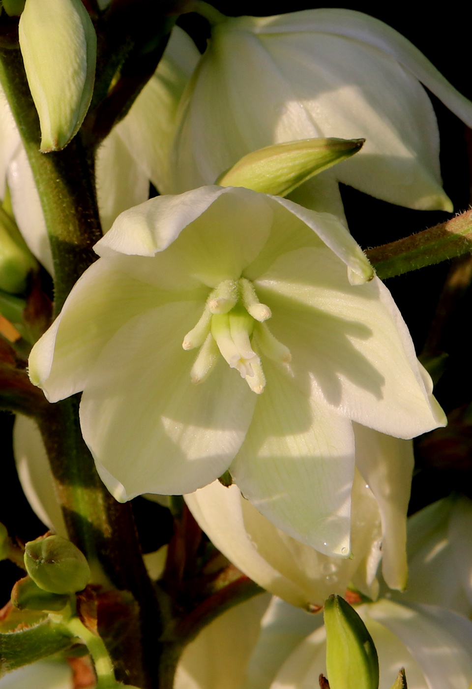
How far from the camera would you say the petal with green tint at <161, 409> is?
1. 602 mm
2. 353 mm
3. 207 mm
3.
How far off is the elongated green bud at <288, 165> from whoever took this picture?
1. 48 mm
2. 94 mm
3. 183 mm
3.
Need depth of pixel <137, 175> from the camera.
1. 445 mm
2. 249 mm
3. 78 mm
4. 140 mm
2.
